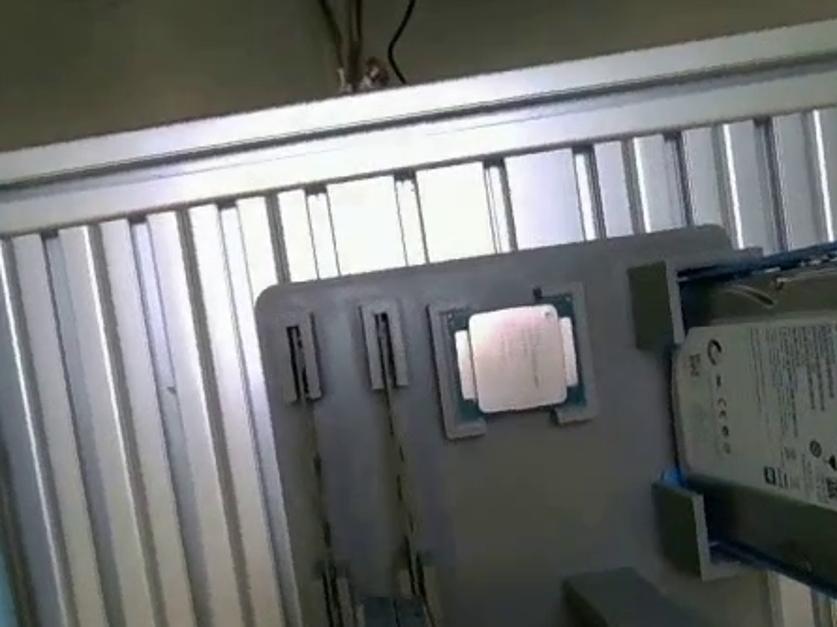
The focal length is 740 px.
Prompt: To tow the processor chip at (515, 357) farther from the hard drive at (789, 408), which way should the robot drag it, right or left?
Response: left

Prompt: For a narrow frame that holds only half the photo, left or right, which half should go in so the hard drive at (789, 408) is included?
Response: right

